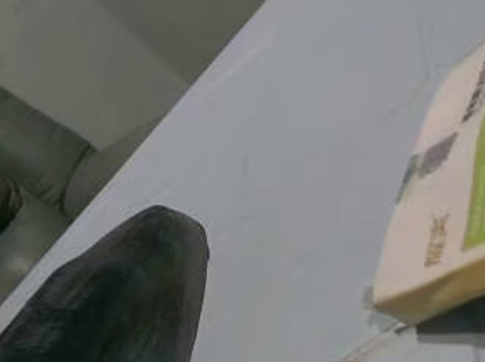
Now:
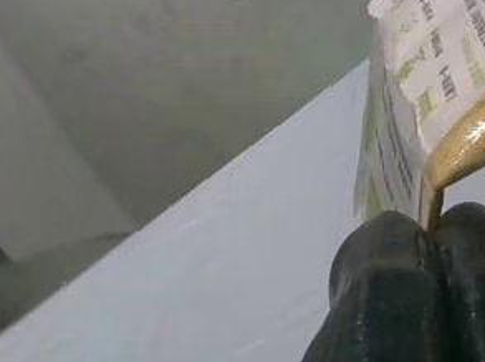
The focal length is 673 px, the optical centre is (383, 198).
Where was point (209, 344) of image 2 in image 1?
[298, 155]
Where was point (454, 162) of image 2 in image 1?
moved
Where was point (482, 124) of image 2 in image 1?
moved
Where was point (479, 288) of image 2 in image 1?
on the gripper
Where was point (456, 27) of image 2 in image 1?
moved
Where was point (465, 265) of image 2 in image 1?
on the gripper
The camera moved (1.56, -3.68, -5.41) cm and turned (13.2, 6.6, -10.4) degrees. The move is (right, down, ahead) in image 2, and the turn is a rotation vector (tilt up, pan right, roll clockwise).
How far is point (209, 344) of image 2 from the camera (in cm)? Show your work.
Same point in image 1: (298, 155)
Lens distortion: small
Without the rotation = (298, 155) rotated by (-13.2, -6.6, 10.4) degrees = (212, 289)
Parallax in y = 289 - 344 = -55 px
Pixels from centre = 289 - 198 = 91 px
Depth = (focal length · move down - pixels from centre · move ahead) / parallax = (673 · (-3.68) - 91 · (-5.41)) / (-55) = (-2476.64 - (-492.31)) / (-55) = -1984.33 / (-55) = 36.1 cm
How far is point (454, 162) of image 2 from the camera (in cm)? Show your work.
Same point in image 1: it moved, so can't triangulate
Estimated depth ≈ 9.8 cm
